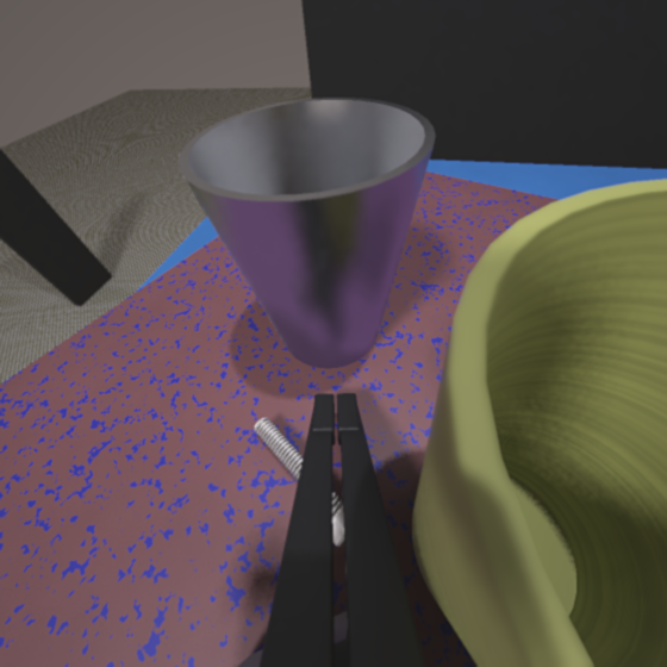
Question: Determine the lateral and vertical displacement of the end effector required to align it with the bolt near (294, 466) in the end effector's frame. In cm, please.
Answer: left: 1.6, down: 1.6

Question: What is the separation between the fingertips and the cup near (319, 236) (cm)?
Answer: 7.3

Question: State the gripper-frame displacement from the fingertips to the point at (386, 341). In cm, please.
Answer: right: 2.9, up: 0.7, forward: 4.3

Question: For the fingertips, which is closer: the point at (481, 213) or the cup near (555, 441)?
Answer: cup near (555, 441)

Question: Determine the axial distance between the fingertips and the point at (431, 224). In cm, please.
Answer: 13.8

Question: Is the point at (431, 224) left or right of the robot hand?
Answer: right

